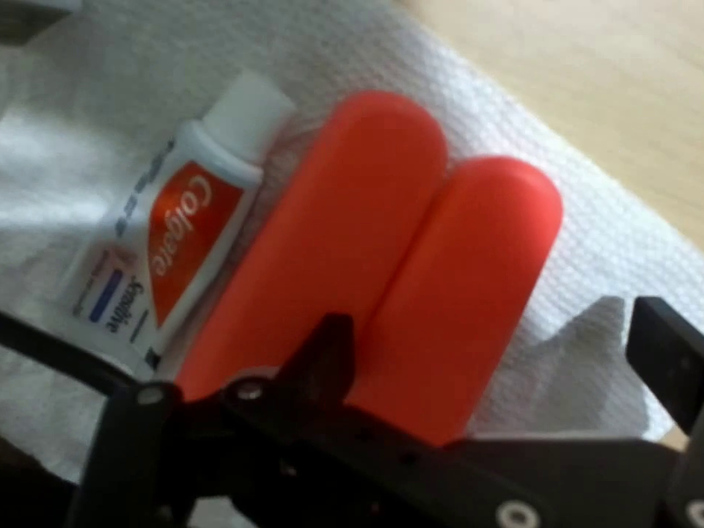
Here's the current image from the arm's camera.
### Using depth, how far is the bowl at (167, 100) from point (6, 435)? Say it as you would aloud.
Bowl not visible

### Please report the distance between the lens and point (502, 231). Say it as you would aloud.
One hundred forty-eight millimetres

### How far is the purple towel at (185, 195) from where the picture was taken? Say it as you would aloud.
Not in frame

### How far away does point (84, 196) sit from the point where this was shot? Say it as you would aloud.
One hundred sixty-nine millimetres

